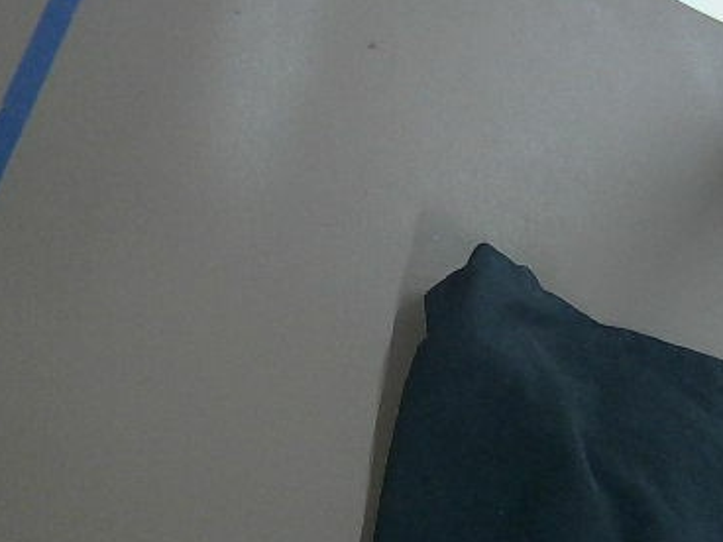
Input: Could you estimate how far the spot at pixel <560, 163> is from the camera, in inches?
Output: I'd say 17.4 inches.
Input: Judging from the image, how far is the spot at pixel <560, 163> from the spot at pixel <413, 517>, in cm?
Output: The distance is about 18.9 centimetres.
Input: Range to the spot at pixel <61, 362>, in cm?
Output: The spot at pixel <61, 362> sits about 33.7 centimetres away.
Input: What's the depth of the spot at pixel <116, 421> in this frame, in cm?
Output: Depth: 33.7 centimetres.
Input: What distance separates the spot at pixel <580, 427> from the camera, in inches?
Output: Somewhere near 15.7 inches.
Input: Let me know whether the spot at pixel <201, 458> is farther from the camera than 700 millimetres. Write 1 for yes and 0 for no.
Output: 0
